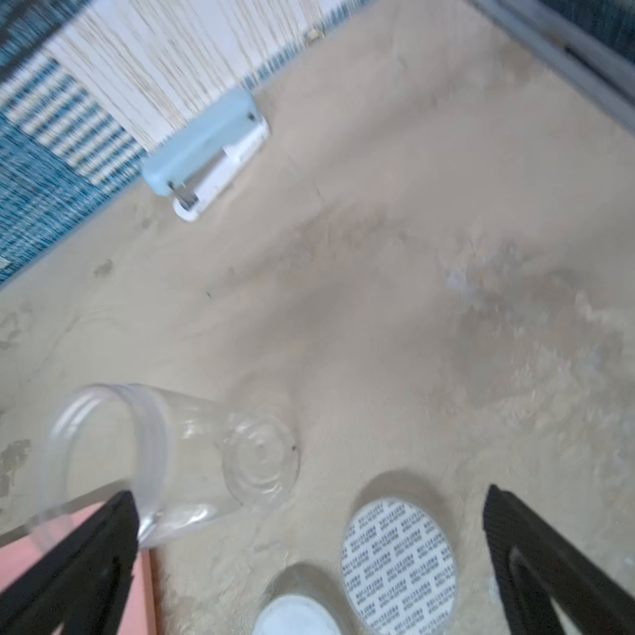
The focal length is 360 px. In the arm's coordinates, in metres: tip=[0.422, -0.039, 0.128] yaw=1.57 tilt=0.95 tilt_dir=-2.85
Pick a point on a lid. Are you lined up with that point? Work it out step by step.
Lid: pixel (399, 570)
Going straight down, the gripper lands at: (390, 504)
Error right in the image ≈ 0.002 m
Error up in the image ≈ -0.026 m
Image right, in the arm's axes = (cos(yaw), sin(yaw)) = (cos(1.57), sin(1.57)) = (0.001, 1.000)
Image up, in the arm's axes = (-sin(yaw), cos(yaw)) = (-1.000, 0.001)
Move = error right × image right + error up × image up = 0.002 × (0.001, 1.000) + (-0.026) × (-1.000, 0.001) = (0.026, 0.002) m
Target = tip + move = (0.422, -0.039) + (0.026, 0.002) = (0.448, -0.037) m
Distance to move = √(0.026² + 0.002²) = 0.026 m
Lined up (within 0.02 m)? 0.026 ≥ 0.02, so no
